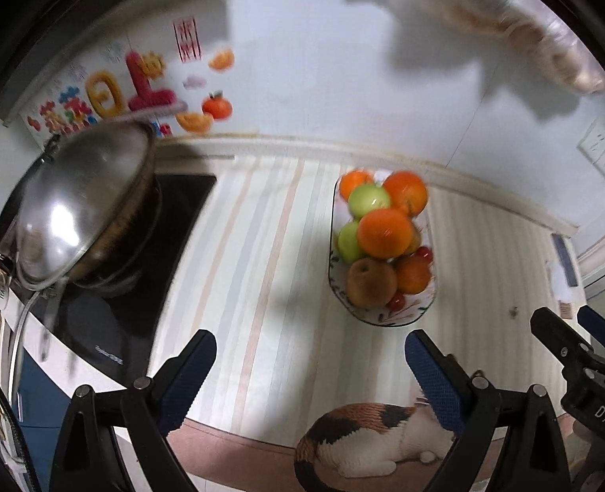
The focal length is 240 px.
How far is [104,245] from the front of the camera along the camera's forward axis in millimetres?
220

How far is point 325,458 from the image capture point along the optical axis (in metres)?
0.21

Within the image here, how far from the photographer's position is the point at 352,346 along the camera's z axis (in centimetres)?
28.9

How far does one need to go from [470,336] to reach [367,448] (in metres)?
0.22

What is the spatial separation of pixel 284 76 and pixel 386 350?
1.395ft

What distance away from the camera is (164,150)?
0.45m

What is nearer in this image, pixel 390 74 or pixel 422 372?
pixel 422 372

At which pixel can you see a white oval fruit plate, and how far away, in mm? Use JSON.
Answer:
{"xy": [425, 303], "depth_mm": 290}

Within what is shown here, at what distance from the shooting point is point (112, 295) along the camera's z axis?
0.31 metres

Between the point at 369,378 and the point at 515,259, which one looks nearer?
the point at 369,378

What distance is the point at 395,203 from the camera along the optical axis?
0.33 m

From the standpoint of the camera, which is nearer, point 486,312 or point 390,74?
point 390,74

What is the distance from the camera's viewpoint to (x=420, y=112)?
0.32m

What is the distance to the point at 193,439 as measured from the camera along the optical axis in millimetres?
219

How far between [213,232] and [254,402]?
0.26 meters

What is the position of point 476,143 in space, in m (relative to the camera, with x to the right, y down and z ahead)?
(0.311, -0.191, 0.327)

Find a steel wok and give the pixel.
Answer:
(74, 207)

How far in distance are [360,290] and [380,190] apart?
0.13 m

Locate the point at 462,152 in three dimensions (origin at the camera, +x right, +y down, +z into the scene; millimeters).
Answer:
(292, -179, 355)

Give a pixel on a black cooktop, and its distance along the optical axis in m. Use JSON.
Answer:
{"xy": [122, 294], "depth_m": 0.311}
